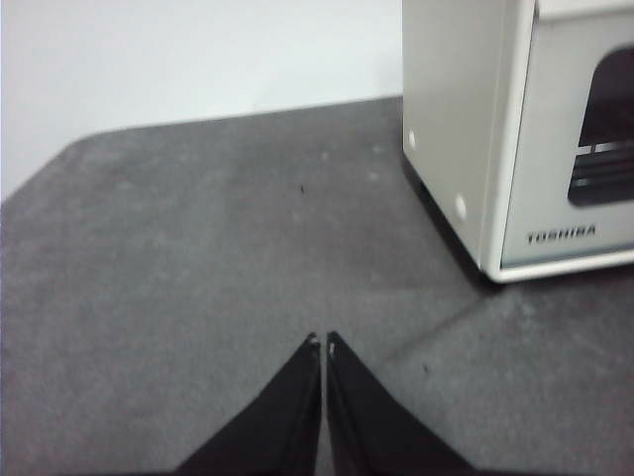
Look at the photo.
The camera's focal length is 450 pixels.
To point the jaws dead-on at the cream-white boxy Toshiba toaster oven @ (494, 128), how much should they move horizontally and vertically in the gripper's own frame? Move 0.086 metres right and 0.044 metres up.
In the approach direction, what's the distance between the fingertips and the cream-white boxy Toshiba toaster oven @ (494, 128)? 0.118 metres or so.
